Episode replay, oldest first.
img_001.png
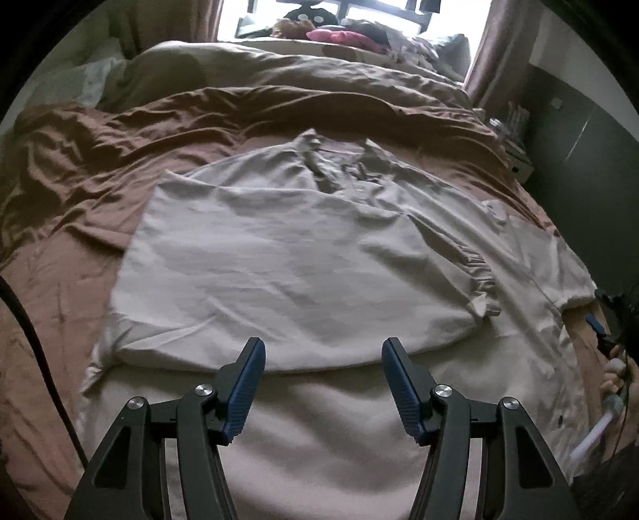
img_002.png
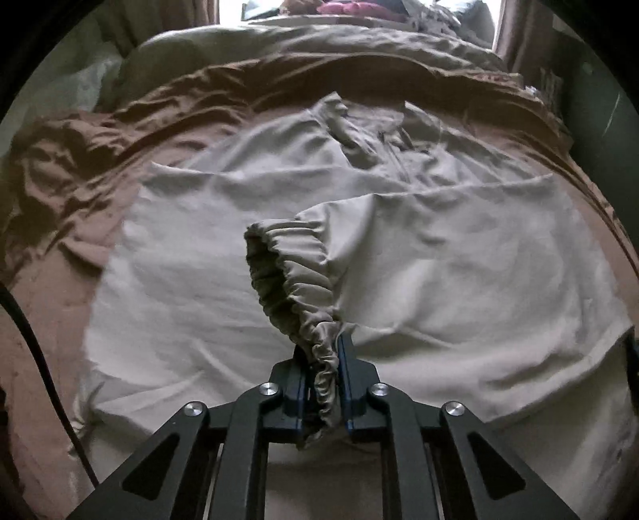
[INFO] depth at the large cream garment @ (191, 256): 18.8 centimetres
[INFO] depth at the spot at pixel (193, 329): 15.4 centimetres
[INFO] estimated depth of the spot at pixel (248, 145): 26.8 centimetres
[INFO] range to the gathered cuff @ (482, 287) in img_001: 26.2 centimetres
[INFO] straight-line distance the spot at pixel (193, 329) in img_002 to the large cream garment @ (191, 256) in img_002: 6.7 centimetres
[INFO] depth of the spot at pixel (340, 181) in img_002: 21.4 centimetres
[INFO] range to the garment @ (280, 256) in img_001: 26.9 centimetres
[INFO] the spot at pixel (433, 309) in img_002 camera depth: 15.5 centimetres
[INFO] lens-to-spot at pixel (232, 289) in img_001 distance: 23.7 centimetres
